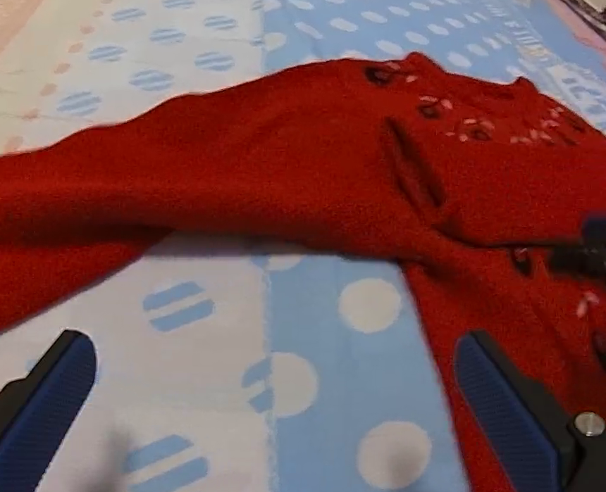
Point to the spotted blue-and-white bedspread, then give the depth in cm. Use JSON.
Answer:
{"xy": [334, 11], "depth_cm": 42.8}

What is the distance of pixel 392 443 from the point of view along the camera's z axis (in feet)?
0.532

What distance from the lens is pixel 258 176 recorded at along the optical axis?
0.741ft

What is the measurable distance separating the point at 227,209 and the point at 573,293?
214mm

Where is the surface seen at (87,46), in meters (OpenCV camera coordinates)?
(-0.173, -0.160, 0.287)

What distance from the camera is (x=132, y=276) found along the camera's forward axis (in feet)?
0.605

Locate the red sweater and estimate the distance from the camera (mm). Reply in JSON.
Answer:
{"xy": [214, 187], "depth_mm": 204}

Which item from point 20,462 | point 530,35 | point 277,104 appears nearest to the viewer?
point 20,462

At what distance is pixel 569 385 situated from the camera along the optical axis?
7.48 inches

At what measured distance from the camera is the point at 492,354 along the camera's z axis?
0.096 m

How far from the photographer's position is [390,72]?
1.146 feet

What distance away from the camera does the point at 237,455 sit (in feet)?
0.488

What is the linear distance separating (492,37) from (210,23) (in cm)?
40.7

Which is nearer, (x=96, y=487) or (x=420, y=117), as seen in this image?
(x=96, y=487)

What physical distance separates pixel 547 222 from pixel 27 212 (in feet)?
1.034

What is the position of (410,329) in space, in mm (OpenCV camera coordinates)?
(52, 40, 200)

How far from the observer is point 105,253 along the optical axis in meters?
0.180

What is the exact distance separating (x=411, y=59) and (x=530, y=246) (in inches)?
8.66

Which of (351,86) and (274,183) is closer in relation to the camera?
(274,183)
